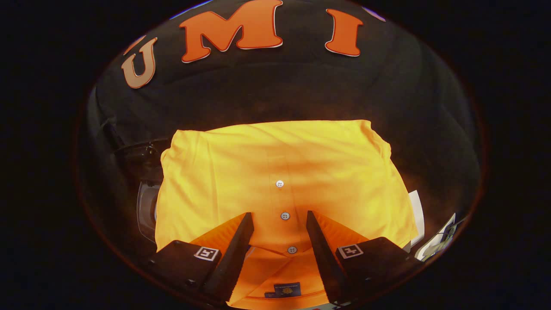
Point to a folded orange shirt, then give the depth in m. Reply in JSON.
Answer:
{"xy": [280, 172], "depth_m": 0.159}

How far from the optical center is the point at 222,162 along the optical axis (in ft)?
0.556

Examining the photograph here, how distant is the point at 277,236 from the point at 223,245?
5.5 centimetres

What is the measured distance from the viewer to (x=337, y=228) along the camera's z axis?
3.66 inches

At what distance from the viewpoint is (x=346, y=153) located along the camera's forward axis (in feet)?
0.572

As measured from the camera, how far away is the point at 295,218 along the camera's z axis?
123 millimetres

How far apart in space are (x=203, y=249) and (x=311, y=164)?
0.493 feet

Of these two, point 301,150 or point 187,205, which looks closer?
point 187,205

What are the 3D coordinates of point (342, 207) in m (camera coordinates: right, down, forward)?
(0.066, 0.062, 0.126)

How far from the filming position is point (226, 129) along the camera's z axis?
212 mm

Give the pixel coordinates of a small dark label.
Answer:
[287,289]

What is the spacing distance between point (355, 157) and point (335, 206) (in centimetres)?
8.4

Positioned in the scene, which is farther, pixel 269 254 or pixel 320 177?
pixel 320 177

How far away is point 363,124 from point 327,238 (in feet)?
0.724

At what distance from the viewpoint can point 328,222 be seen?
104mm

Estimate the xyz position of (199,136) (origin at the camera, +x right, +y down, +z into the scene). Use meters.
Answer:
(-0.131, -0.039, 0.199)

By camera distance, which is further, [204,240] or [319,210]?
[319,210]

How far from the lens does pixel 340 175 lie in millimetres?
152

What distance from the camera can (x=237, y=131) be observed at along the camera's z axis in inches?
8.20
